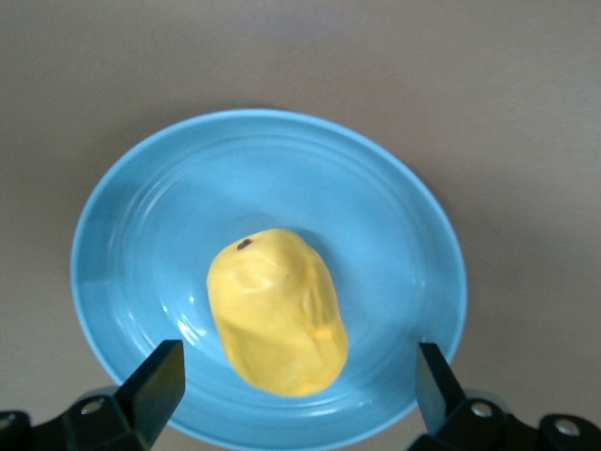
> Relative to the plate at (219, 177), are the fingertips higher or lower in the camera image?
lower
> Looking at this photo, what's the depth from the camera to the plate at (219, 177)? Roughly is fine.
approx. 8 inches
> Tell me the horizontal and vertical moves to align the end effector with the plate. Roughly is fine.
left 2 inches, then up 3 inches
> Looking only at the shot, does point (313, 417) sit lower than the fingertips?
yes
